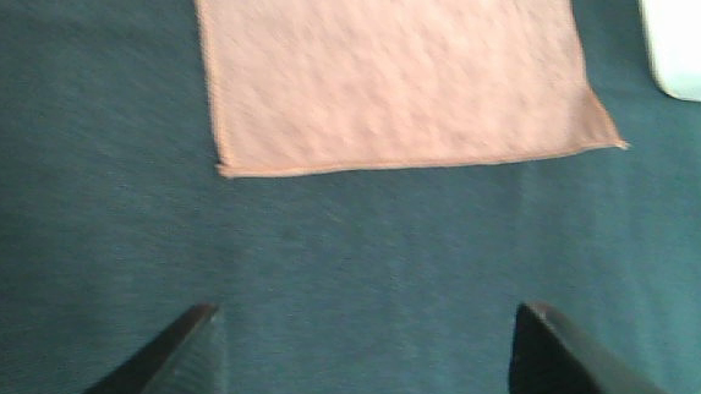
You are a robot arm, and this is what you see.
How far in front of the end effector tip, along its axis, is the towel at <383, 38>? About 27.6 cm.
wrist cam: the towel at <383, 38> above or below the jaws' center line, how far Up 2.7 cm.
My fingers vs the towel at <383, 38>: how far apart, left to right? Right 1.3 cm.
